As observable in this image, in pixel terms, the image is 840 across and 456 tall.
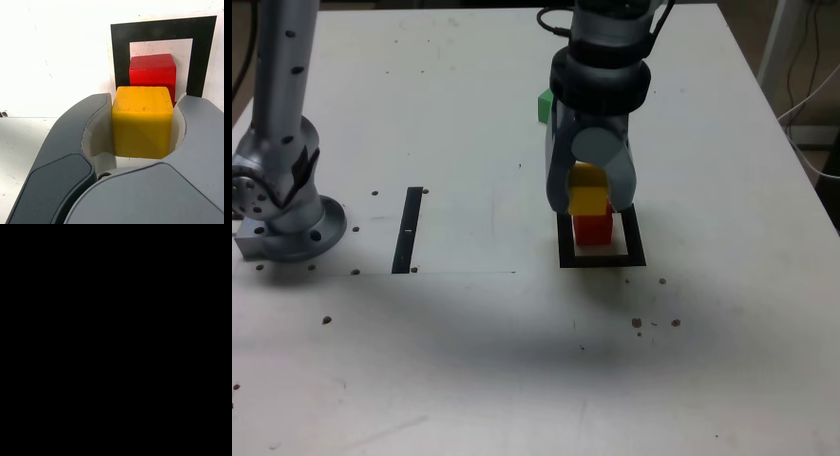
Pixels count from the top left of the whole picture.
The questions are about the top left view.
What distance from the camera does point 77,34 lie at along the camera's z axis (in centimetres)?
18.7

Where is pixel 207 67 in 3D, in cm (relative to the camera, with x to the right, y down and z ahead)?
(9.9, -4.6, 18.8)

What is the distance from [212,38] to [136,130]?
0.422ft

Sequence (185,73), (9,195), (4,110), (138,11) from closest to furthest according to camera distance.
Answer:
(138,11)
(185,73)
(4,110)
(9,195)

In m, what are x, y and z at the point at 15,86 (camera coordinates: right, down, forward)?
(-0.123, -0.033, 0.231)

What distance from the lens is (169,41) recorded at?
0.179 meters

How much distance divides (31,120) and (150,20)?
0.657 ft

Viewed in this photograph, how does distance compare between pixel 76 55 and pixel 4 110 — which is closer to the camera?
pixel 76 55

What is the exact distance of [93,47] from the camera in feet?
0.631

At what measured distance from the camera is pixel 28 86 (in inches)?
8.99

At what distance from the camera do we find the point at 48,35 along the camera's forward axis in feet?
0.629

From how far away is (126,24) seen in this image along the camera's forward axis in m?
0.176

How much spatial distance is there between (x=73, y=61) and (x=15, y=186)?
0.966 feet

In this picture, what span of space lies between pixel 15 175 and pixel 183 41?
35.1 centimetres

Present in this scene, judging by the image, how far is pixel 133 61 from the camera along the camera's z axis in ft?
0.576

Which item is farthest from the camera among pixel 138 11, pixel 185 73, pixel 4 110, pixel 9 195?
pixel 9 195

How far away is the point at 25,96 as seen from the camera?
0.780 ft

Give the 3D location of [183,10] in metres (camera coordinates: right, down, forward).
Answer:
(0.065, -0.092, 0.164)

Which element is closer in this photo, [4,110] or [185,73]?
[185,73]

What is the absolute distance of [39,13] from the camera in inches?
7.14

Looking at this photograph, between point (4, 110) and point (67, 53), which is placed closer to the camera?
point (67, 53)

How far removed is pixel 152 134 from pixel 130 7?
0.123m

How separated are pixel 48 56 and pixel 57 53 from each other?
1.1cm
